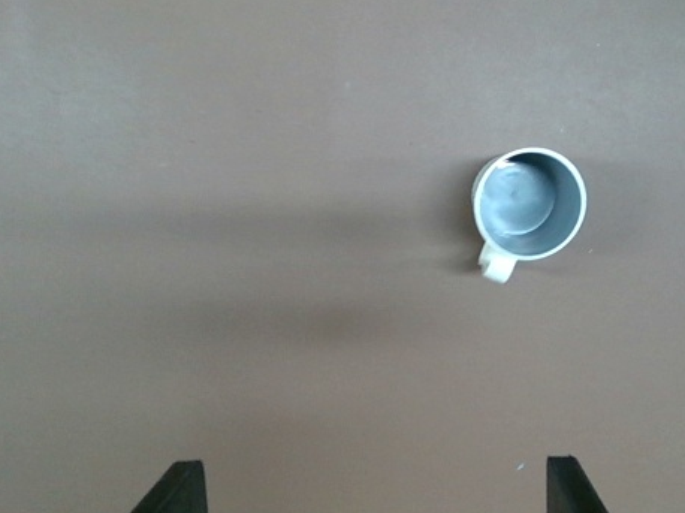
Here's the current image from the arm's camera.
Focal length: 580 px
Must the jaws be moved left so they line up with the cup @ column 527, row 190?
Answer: Nope.
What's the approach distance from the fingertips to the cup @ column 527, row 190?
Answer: 36.2 cm.
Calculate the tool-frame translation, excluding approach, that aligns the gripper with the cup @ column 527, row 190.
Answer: Right 11.3 cm and up 7.7 cm.
